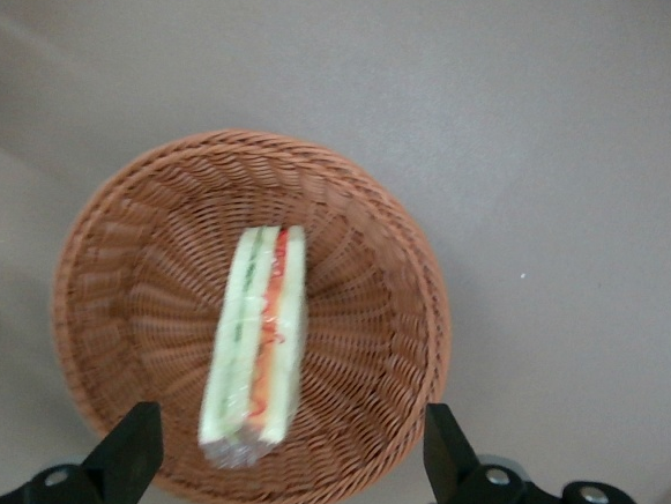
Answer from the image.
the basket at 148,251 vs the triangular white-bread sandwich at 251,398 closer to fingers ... triangular white-bread sandwich
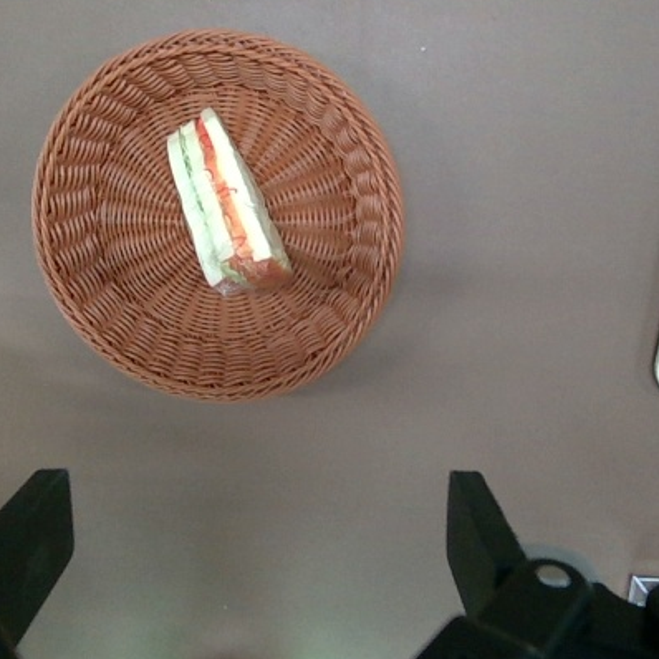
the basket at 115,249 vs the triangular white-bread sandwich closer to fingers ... triangular white-bread sandwich
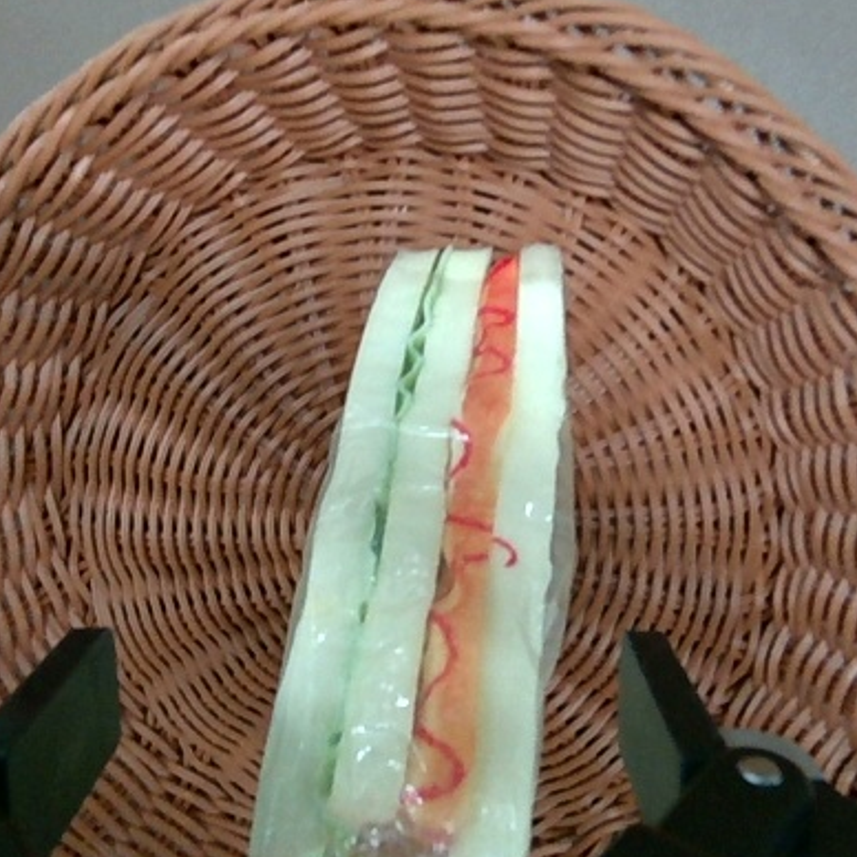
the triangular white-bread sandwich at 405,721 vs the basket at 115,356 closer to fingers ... triangular white-bread sandwich
